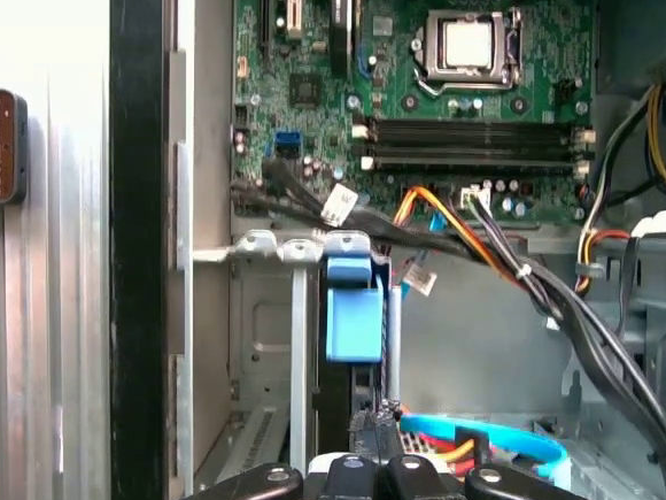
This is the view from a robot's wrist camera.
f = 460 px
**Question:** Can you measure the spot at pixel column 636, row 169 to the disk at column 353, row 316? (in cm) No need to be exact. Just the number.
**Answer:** 27

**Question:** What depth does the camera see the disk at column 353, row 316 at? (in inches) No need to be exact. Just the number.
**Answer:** 7

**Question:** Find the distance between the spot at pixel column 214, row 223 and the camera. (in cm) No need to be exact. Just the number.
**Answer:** 27

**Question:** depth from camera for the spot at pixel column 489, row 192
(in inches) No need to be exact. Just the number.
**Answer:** 11

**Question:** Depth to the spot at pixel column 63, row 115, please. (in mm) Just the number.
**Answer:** 328

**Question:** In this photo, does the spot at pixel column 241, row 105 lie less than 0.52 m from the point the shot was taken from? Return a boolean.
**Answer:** true

